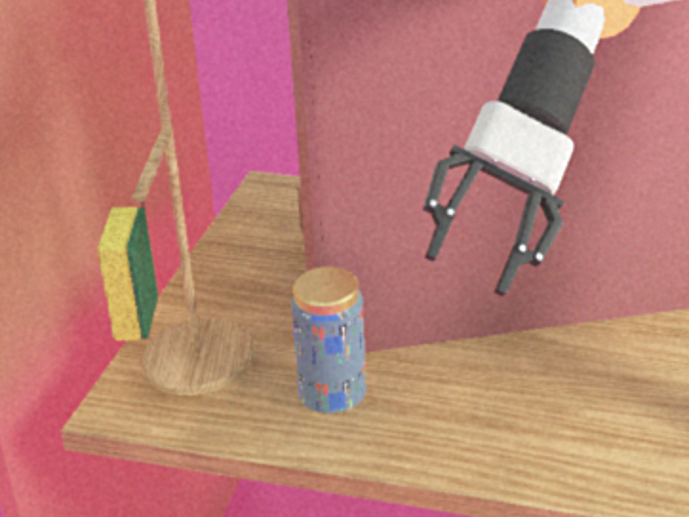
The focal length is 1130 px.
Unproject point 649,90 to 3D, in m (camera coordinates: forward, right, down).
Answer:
(1.160, 0.321, -0.176)

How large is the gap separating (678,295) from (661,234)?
0.097 metres

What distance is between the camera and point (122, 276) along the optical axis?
100.4cm

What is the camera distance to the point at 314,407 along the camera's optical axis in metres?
1.224

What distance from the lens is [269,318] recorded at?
1.370 meters

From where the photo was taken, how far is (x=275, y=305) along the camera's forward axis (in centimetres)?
139.0

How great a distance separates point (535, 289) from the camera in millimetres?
1291

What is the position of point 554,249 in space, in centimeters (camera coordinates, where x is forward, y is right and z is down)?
(126.3, 23.6, -0.9)

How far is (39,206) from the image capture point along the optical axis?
1.256 metres

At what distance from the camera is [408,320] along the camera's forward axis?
1.291 meters

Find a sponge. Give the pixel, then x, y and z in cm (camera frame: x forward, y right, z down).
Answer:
(128, 272), at (100.3, -18.3, 1.1)

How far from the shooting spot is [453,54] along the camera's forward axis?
110.8 cm
